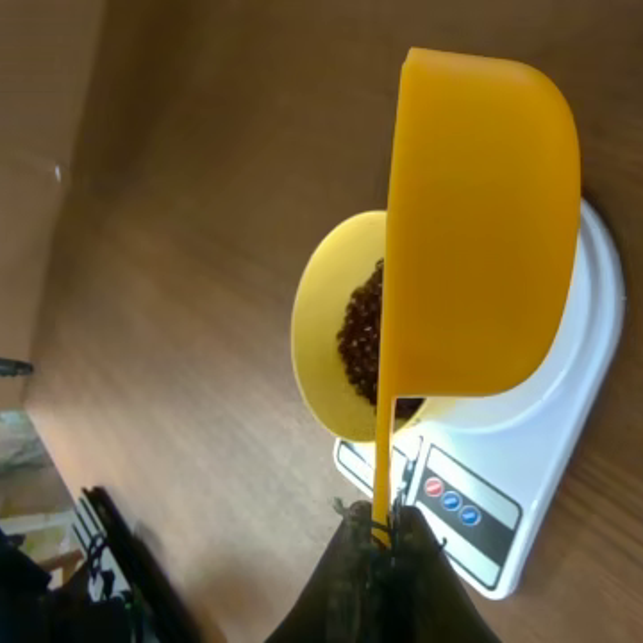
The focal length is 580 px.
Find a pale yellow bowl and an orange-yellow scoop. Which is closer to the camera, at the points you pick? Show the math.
Pale yellow bowl: at (352, 249), depth ≈ 32.4 cm
Orange-yellow scoop: at (483, 206), depth ≈ 9.1 cm
Compare the depths: 9.1 < 32.4
Answer: orange-yellow scoop
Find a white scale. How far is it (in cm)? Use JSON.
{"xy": [488, 452], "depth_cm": 31.2}
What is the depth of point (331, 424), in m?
0.315
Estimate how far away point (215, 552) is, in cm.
52.8
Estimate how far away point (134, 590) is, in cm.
57.5
